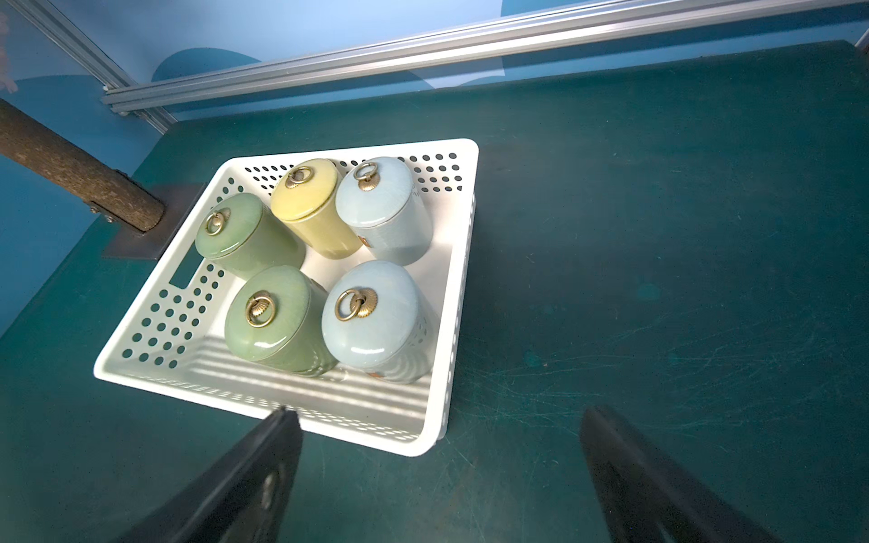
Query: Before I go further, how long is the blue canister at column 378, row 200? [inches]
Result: 4.4 inches.
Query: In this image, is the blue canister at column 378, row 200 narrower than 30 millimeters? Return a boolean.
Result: False
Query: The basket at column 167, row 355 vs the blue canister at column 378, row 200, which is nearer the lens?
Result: The blue canister.
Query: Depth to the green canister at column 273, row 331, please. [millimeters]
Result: 253 millimeters.
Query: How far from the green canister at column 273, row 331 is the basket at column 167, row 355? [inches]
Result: 7.2 inches.
